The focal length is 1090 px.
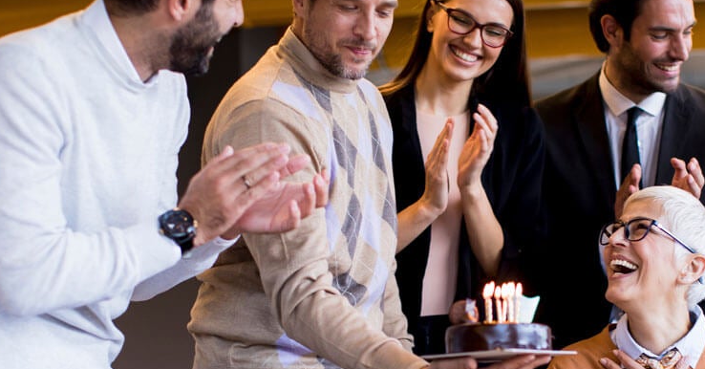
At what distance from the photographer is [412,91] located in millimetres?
2765

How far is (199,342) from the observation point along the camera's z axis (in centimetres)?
202

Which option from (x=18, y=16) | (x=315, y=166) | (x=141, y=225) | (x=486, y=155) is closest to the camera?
(x=141, y=225)

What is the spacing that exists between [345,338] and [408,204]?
3.04ft

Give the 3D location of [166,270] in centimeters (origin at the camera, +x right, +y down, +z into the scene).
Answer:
(-30, 14, 177)

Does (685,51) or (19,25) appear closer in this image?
(685,51)

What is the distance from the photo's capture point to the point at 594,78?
3.09 meters

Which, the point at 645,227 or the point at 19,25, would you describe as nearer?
the point at 645,227

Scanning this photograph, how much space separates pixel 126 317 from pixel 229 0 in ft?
22.6

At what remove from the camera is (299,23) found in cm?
215

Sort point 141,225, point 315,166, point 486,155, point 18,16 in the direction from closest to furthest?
1. point 141,225
2. point 315,166
3. point 486,155
4. point 18,16

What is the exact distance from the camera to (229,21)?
177 centimetres

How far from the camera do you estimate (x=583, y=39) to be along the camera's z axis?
7655 millimetres

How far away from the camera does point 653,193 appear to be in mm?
2319

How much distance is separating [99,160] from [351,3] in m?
0.66

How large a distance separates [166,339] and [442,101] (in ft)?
19.4

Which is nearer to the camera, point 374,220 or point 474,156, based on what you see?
point 374,220

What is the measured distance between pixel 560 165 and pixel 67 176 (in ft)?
5.37

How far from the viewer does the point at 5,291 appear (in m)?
1.45

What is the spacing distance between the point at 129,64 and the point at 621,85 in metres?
1.70

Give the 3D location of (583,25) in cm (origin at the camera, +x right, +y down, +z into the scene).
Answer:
(163, -113, 765)

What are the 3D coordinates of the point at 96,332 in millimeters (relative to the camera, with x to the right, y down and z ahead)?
(-376, 218, 1632)

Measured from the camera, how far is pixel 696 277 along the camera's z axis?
2261mm
